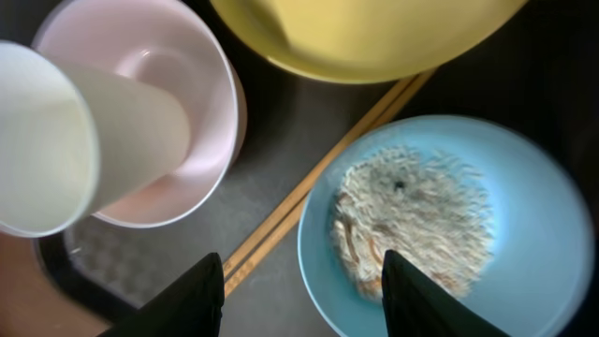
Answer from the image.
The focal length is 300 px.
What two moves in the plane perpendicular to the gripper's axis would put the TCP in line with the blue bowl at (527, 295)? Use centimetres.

right by 11.3cm, down by 4.7cm

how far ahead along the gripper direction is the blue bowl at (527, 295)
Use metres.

approximately 0.037m

